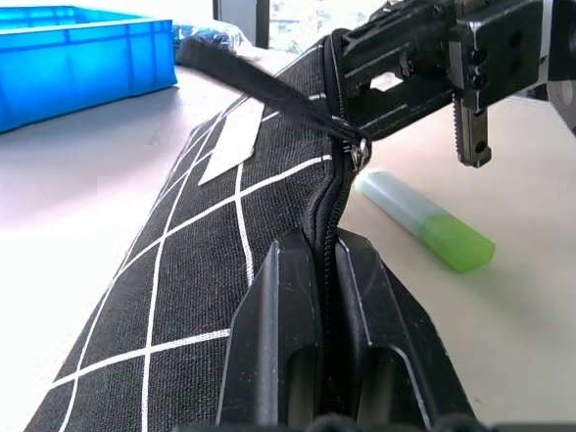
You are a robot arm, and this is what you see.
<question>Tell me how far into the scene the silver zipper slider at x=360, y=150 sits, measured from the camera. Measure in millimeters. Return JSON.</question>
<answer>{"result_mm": 123}</answer>
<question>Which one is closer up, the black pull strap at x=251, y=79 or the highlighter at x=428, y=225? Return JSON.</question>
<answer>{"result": "black pull strap"}</answer>
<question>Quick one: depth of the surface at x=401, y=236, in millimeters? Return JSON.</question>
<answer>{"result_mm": 241}</answer>
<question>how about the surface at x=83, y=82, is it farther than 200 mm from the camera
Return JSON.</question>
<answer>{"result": true}</answer>
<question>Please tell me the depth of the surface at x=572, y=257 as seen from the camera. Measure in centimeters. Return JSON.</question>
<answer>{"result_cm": 23.7}</answer>
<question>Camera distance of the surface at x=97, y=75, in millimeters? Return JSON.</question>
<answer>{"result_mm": 431}</answer>
